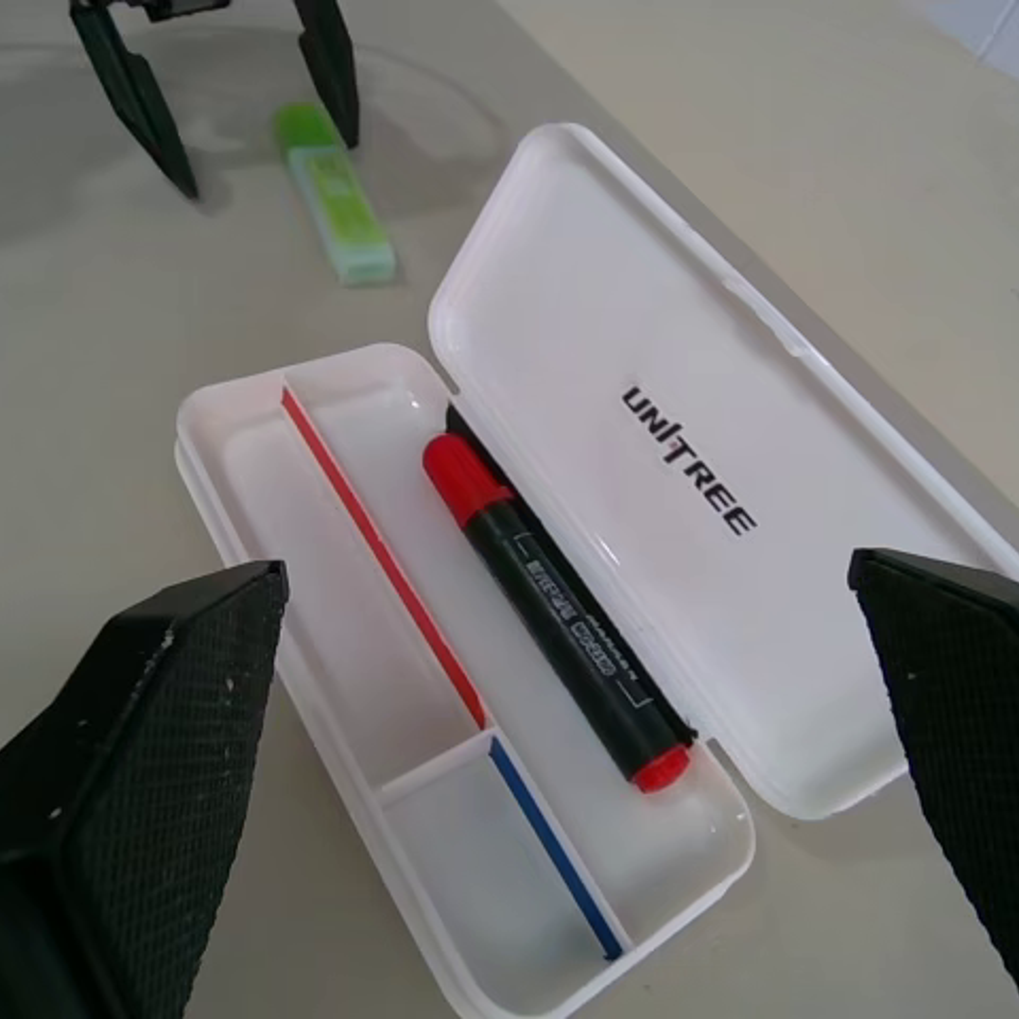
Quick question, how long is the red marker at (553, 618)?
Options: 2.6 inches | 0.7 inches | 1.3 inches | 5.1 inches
5.1 inches

